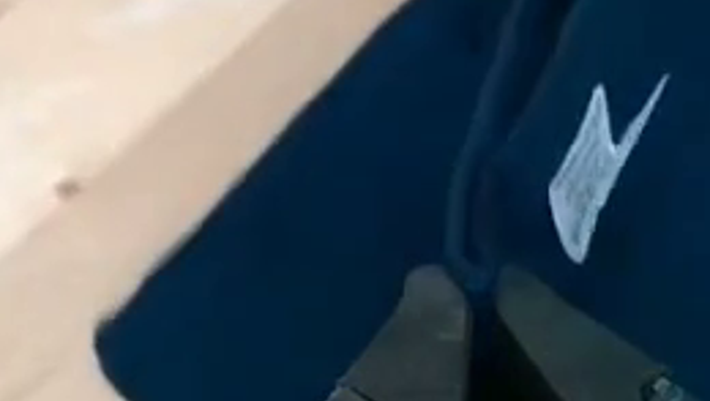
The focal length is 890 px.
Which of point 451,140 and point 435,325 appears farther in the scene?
point 451,140

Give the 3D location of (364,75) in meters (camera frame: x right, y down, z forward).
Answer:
(0.002, -0.031, 0.214)

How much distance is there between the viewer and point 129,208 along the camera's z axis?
0.671 ft

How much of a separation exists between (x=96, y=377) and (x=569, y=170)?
0.383 feet

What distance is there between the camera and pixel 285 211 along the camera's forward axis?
205mm

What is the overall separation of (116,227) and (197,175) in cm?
2.2

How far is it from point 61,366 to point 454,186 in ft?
0.315

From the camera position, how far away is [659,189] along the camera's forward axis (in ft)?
0.686

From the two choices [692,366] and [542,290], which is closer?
[542,290]

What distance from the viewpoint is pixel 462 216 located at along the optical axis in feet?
0.669

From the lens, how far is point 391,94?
213 millimetres

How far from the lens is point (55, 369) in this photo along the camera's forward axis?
0.640 feet

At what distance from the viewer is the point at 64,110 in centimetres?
21.0

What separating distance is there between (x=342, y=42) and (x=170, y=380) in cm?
8.9

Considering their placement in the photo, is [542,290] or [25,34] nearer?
[542,290]

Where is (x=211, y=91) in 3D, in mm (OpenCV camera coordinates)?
(-34, -26, 213)

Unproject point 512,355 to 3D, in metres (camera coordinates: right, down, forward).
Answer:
(0.015, 0.014, 0.083)

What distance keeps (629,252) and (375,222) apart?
6.0cm

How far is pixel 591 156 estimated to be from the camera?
0.210 m

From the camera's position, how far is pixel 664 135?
213 mm

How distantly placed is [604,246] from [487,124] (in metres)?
0.040
